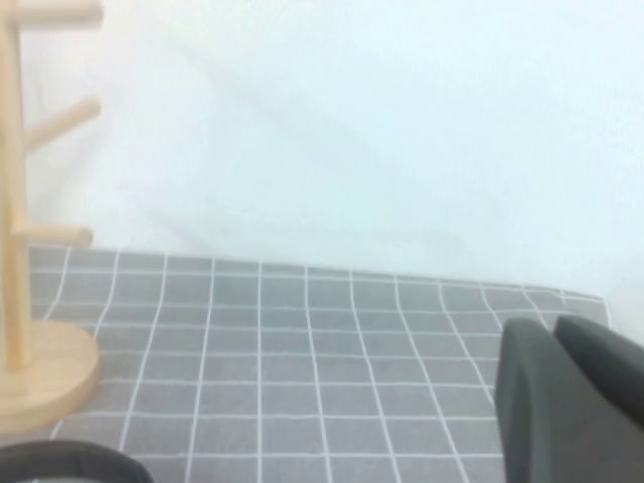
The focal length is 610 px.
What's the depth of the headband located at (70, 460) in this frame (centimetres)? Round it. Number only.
37
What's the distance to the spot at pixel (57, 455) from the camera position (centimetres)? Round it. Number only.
37
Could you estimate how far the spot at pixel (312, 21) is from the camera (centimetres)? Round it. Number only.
51
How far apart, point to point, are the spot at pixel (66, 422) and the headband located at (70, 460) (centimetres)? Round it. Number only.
5
